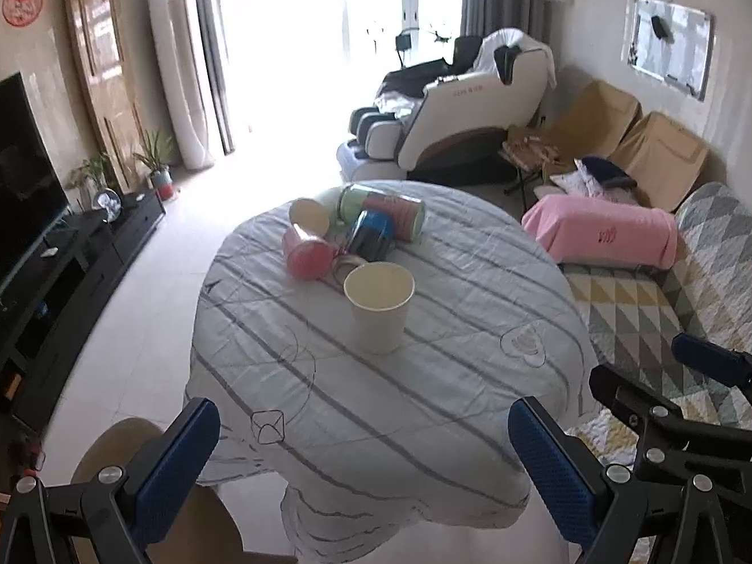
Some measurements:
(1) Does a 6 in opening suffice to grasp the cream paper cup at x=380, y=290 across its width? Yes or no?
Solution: yes
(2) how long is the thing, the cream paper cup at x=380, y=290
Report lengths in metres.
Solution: 0.103 m
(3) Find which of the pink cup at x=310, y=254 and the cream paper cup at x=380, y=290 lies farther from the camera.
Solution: the pink cup
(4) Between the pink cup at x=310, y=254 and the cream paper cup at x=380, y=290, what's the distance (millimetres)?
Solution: 141 mm
